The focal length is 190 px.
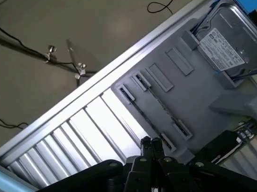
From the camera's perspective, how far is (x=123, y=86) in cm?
31.7

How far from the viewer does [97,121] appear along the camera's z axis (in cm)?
35.1

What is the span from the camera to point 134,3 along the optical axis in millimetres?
1188

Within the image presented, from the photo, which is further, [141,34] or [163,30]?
[141,34]

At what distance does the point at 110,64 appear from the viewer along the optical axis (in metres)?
0.349

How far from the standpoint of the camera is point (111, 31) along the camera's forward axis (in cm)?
118.9

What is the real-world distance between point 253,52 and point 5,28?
57.67 inches

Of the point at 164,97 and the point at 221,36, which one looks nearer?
the point at 221,36

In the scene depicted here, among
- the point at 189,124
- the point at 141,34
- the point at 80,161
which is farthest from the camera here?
the point at 141,34

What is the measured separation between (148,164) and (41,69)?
127.1cm

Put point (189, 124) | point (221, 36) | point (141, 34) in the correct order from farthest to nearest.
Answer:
1. point (141, 34)
2. point (189, 124)
3. point (221, 36)

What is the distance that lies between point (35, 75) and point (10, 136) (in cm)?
42.5

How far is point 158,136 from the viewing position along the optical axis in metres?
0.324

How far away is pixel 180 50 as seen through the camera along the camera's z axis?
332 mm

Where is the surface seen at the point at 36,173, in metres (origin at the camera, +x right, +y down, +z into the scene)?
(-0.170, 0.144, 0.350)

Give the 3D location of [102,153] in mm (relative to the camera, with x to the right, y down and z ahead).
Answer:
(-48, 106, 345)

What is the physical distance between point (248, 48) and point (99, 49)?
1.059m

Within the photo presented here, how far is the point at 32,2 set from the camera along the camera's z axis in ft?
4.066

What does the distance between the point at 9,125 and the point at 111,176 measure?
53.15 inches

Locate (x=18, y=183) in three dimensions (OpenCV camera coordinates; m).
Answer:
(-0.181, 0.144, 0.311)

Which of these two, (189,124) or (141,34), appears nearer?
(189,124)

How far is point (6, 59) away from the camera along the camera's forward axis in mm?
1237

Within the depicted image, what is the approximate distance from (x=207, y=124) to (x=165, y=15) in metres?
1.021
